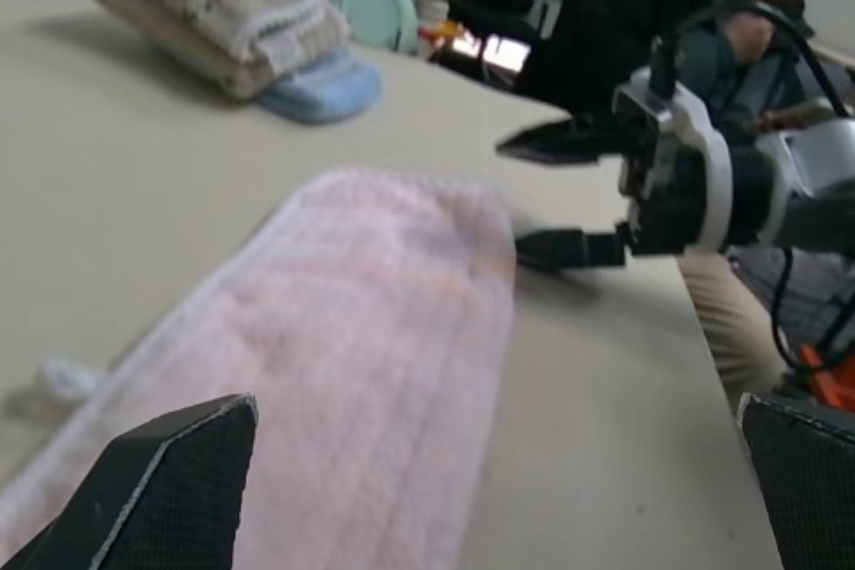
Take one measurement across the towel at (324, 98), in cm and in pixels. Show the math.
Real size ≈ 4.1 cm
Opposite edges: (308, 69), (336, 120)
Size in the image = √((336 - 308)² + (120 - 69)²) = 58 px
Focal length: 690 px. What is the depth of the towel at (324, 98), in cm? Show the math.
Distance = focal length · real size / size in the image = 690 · 4.1 / 58 = 48.8 cm
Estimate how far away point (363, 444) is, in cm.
22.5
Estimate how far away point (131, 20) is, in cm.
48.4
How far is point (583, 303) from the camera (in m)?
0.382
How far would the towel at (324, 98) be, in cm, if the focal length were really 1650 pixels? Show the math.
Distance = focal length · real size / size in the image = 1650 · 4.1 / 58 = 116.6 cm
